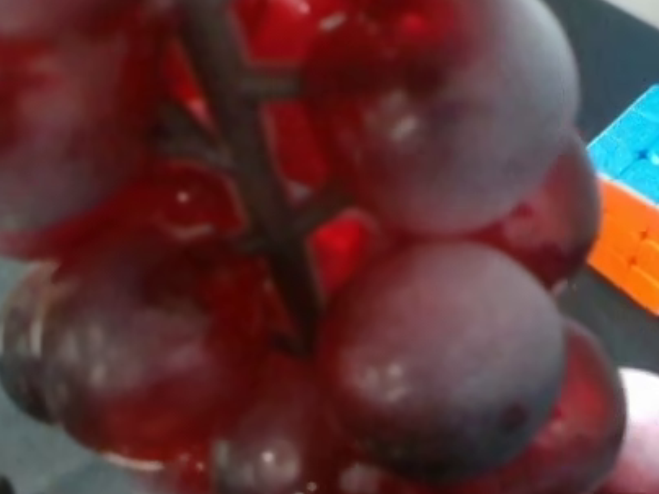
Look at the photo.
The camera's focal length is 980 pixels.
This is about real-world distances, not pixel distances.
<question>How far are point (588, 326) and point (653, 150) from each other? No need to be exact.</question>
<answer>Best guess: 7 centimetres.</answer>
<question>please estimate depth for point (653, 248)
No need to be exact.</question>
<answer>Close to 34 centimetres.</answer>
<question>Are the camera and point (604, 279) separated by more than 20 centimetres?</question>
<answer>yes</answer>
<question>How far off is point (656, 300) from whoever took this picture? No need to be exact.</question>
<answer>36 centimetres, roughly.</answer>
